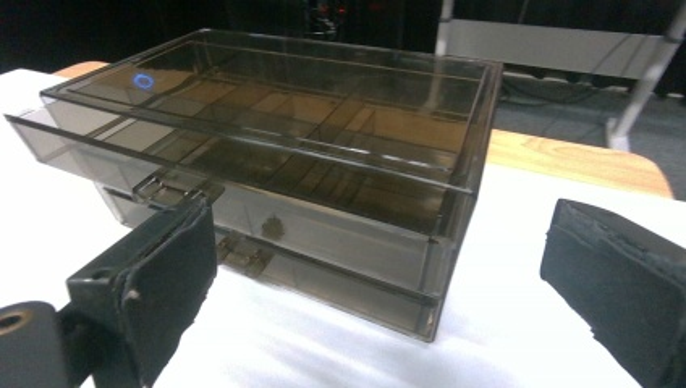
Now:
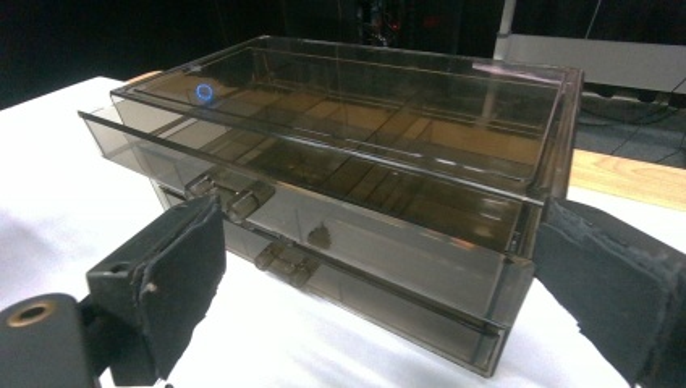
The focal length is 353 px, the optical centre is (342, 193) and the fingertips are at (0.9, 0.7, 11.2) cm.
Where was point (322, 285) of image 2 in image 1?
[277, 274]
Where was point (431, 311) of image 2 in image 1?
[377, 289]
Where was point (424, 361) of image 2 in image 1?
[375, 334]
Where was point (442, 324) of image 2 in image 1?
[388, 300]
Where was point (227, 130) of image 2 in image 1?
[171, 130]
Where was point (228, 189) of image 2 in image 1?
[177, 190]
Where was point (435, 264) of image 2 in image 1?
[377, 248]
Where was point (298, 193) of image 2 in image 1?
[247, 190]
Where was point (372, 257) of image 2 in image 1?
[323, 245]
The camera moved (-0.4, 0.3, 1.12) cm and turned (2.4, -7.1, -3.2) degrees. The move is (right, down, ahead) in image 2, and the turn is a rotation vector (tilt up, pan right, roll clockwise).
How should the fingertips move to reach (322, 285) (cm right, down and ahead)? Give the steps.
Match in image 1: (277, 274)
Lens distortion: small
Without the rotation = (277, 274) rotated by (-2.4, 7.1, 3.2) degrees = (316, 286)
Disparity in x = 316 - 322 = -6 px, too small to triangulate
Depth by eye ≈ 19.3 cm
Right of the camera = (x - centre x) · depth / focal length = (322 - 342) · 19.3 / 353 = -1.1 cm
Down from the camera = (y - centre y) · depth / focal length = (285 - 193) · 19.3 / 353 = 5.0 cm
From the fingertips = (right, down, depth) - fingertips = (-1.1, 5.0, 19.3) - (0.9, 0.7, 11.2) = (-2.0, 4.3, 8.1) cm
Would the fingertips close on that exact spot? no
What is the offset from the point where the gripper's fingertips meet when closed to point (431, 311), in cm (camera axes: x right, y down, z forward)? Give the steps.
Match in image 1: (377, 289)
Lens distortion: small
Without the rotation = (377, 289) rotated by (-2.4, 7.1, 3.2) degrees = (417, 310)
Disparity in x = 417 - 431 = -14 px
Pixels from centre = 417 - 342 = 75 px
Depth = (focal length · move right - pixels from centre · move ahead) / disparity = (353 · (-0.4) - 75 · 1.12) / (-14) = (-141.2 - 84) / (-14) = -225.2 / (-14) = 16.1 cm
Right of the camera = (x - centre x) · depth / focal length = (431 - 342) · 16.1 / 353 = 4.1 cm
Down from the camera = (y - centre y) · depth / focal length = (311 - 193) · 16.1 / 353 = 5.4 cm
From the fingertips = (right, down, depth) - fingertips = (4.1, 5.4, 16.1) - (0.9, 0.7, 11.2) = (3.2, 4.7, 4.9) cm
Would the fingertips close on that exact spot? no
